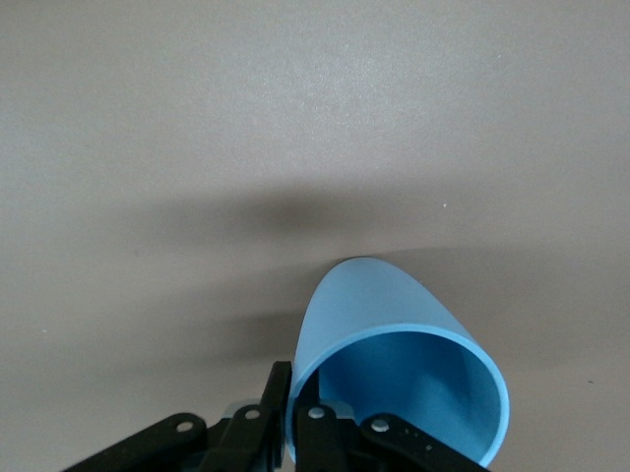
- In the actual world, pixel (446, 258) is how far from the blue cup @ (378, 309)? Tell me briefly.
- About 4.5 in apart.
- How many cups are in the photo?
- Just one.
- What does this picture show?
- A black robotic gripper is holding a light-coloured plastic cup by its rim above a plain grey surface.
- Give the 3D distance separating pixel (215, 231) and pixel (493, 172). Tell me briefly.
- About 6.6 in, straight-line.
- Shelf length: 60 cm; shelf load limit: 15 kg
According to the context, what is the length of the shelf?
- 60 cm
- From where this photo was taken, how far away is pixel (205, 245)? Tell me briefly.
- 9.1 in from the camera.
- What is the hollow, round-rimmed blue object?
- It is a plastic cup.
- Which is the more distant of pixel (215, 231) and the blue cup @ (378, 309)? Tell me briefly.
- Pixel (215, 231), by depth.
